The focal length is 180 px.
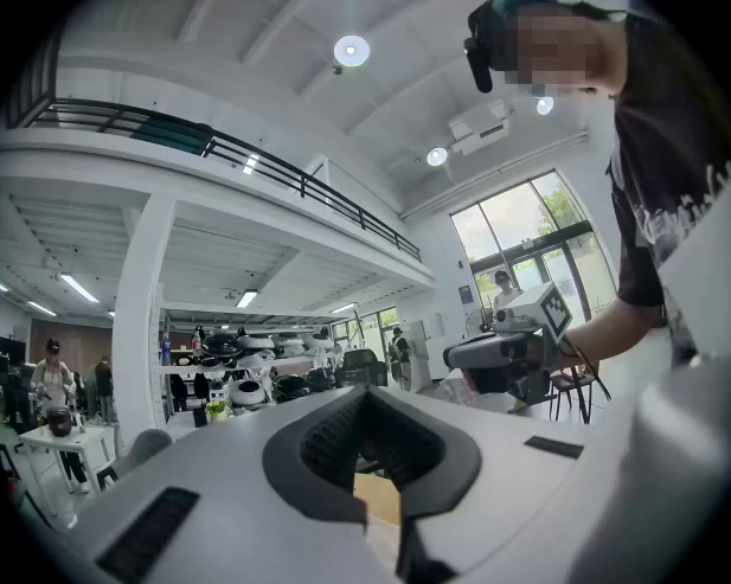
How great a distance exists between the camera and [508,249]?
148.07 inches

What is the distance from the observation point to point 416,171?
4.507 metres

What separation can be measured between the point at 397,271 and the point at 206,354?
116.25 inches

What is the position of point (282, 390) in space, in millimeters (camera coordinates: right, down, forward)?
(-788, 932, 1480)

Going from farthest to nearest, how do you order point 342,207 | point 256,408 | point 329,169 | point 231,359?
point 329,169
point 342,207
point 256,408
point 231,359

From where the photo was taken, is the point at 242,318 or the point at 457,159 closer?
the point at 242,318

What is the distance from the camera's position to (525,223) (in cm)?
352.2

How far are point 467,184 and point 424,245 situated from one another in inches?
81.87

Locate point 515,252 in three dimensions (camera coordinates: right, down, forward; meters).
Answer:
(3.718, -0.994, 3.647)

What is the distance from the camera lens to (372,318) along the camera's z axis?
6211mm

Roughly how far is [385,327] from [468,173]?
5.191 m

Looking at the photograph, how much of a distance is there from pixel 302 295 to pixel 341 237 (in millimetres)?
2385

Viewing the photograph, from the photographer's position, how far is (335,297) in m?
4.565

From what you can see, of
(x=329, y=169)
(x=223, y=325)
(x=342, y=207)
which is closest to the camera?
(x=223, y=325)

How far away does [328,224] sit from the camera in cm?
208.9

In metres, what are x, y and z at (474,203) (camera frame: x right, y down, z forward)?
(3.125, -2.578, 4.427)

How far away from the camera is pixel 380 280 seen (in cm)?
367.9

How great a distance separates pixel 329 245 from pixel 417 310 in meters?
3.636

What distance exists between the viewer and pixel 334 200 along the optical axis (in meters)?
2.667

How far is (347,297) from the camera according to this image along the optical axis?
4503 millimetres

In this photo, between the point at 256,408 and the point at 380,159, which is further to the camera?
the point at 380,159

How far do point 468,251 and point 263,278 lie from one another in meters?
4.886

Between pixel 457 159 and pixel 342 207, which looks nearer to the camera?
pixel 342 207
